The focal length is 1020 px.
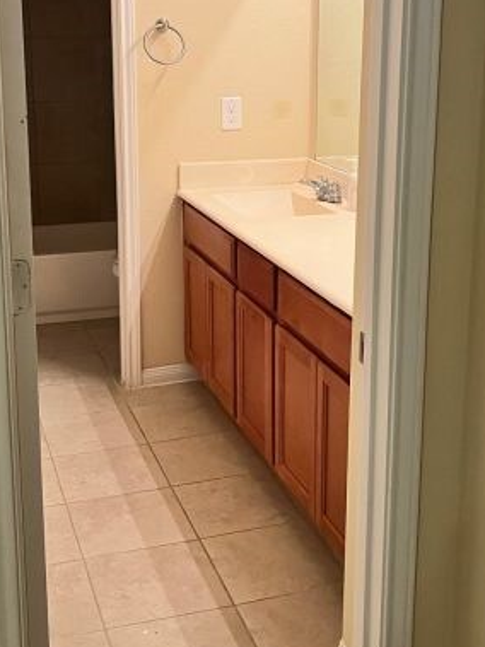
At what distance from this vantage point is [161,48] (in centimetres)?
375

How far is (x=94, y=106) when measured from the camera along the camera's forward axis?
5.55m

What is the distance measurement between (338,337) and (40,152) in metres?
3.39

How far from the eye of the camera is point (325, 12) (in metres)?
3.78

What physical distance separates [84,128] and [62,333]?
4.39 feet

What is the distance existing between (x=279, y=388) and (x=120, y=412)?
102 cm

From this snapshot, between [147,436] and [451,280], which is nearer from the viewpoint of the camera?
[451,280]

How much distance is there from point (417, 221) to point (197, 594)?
1493mm

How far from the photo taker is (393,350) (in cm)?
175

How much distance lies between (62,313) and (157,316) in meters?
1.07

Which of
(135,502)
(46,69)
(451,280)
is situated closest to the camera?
(451,280)

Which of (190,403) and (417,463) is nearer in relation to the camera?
(417,463)

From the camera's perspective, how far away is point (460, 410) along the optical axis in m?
1.82

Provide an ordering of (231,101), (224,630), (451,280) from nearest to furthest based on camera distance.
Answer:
(451,280) → (224,630) → (231,101)

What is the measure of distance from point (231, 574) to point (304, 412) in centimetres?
49

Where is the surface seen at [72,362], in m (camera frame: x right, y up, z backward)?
(-0.74, -0.17, -4.46)

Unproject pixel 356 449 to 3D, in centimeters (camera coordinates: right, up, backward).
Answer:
(22, -24, -201)

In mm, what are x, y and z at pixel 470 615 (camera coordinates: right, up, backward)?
(405, -515, -1870)

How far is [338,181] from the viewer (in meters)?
3.73

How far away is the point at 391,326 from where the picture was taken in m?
1.74

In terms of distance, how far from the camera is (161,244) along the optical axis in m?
4.01

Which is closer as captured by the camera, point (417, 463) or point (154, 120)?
point (417, 463)

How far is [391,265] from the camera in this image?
1.71 metres
